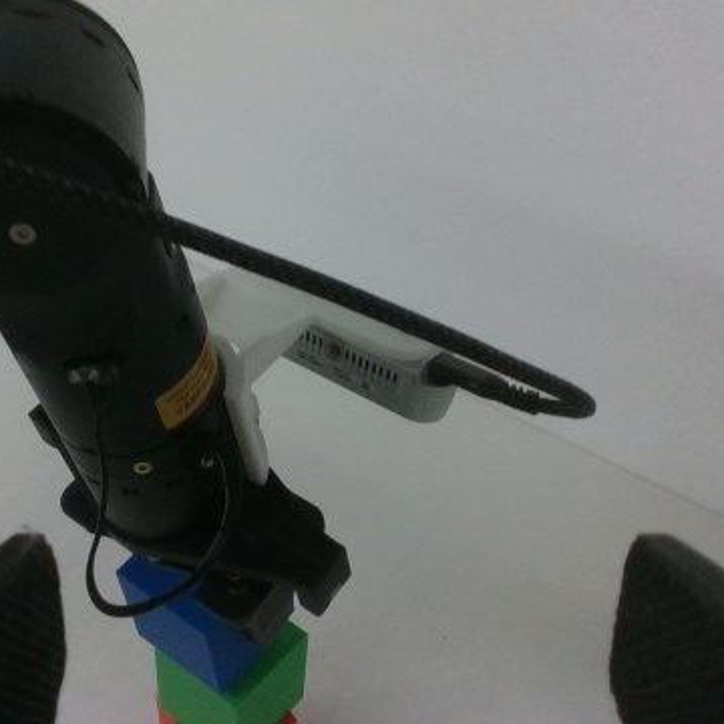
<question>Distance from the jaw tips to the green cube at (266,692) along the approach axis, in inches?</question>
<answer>8.9in</answer>
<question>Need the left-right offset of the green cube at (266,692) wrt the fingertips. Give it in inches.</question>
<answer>left by 0.7in</answer>
